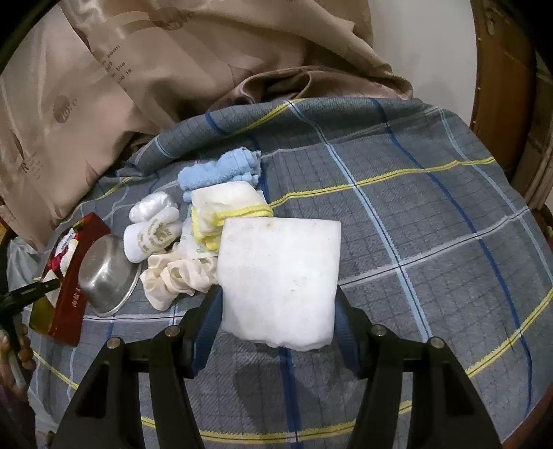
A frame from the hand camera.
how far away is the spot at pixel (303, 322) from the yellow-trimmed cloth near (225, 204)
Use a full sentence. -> The segment joining the yellow-trimmed cloth near (225, 204) and the spot at pixel (303, 322) has a length of 0.125 metres.
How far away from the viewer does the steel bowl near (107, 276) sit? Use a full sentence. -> Relative to the camera, the steel bowl near (107, 276) sits at a depth of 0.191 metres.
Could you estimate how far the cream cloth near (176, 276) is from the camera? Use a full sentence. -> In camera coordinates, the cream cloth near (176, 276) has a depth of 0.169 metres.
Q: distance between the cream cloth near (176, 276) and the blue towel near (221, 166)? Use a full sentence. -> The cream cloth near (176, 276) and the blue towel near (221, 166) sit about 0.148 metres from each other.
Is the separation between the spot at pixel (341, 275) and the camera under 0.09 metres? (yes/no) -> No
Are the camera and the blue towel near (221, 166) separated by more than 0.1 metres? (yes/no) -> Yes
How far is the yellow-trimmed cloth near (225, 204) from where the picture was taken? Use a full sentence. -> The yellow-trimmed cloth near (225, 204) has a depth from the camera of 0.185 metres.
